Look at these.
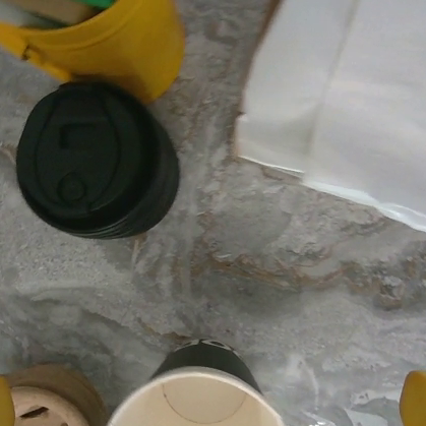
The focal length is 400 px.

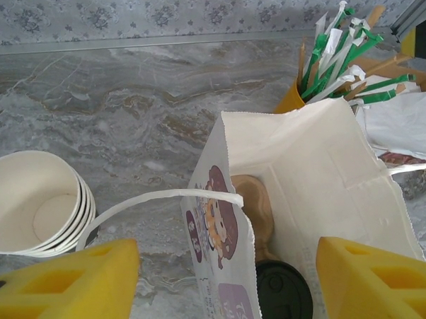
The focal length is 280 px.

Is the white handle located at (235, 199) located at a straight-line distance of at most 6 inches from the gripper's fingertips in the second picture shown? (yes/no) yes
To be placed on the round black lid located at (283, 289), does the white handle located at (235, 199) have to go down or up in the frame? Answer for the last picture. down
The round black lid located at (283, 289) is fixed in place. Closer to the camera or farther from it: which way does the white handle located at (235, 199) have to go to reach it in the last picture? farther
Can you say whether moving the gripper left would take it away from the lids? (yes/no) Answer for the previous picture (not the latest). no
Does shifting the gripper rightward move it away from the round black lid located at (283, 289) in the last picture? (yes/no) no
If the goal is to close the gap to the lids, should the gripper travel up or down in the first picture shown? up
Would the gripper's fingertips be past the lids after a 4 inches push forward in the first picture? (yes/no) no
